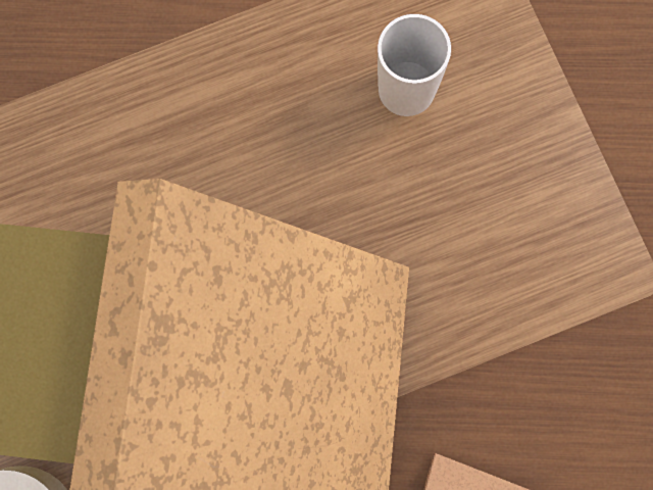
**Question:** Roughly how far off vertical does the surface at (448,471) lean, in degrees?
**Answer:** 59

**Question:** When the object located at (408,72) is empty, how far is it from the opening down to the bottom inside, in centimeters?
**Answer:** 5.2

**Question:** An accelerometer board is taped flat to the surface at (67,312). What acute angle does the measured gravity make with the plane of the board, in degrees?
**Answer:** 90

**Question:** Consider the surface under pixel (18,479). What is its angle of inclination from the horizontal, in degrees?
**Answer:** 1

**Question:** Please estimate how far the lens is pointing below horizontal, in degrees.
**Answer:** 80

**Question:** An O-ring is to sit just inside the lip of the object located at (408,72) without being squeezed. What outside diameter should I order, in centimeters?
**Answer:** 3.3

